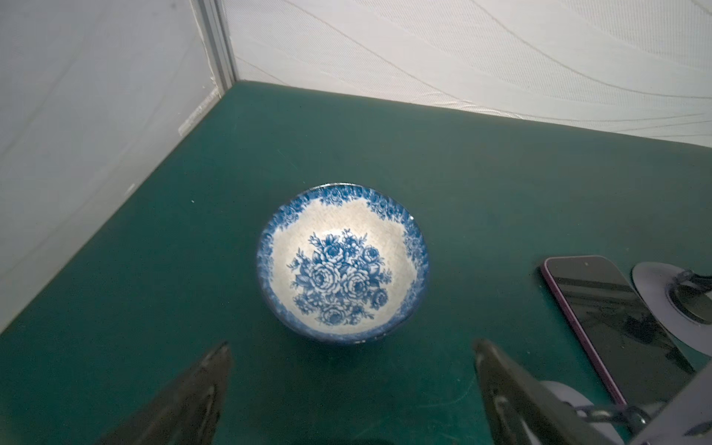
fingertip plane to the blue-and-white bowl located at (342, 254):
11.9 cm
side offset from the fingertips to the phone located at (643, 369):
21.9 cm right
Image vertical correction to aim the gripper at the phone located at (643, 369):
down
TCP to the phone located at (643, 369) along tool axis:
5.5 cm
